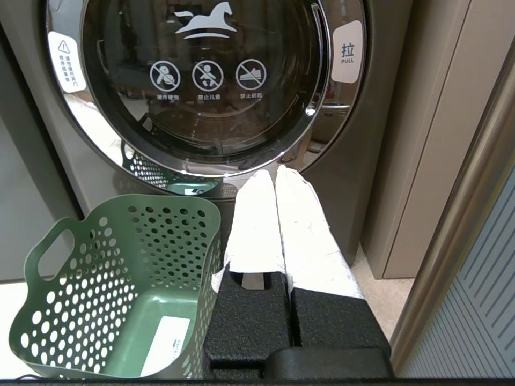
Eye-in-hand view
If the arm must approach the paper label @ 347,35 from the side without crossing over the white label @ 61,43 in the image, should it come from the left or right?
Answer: right
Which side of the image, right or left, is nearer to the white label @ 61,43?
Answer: left
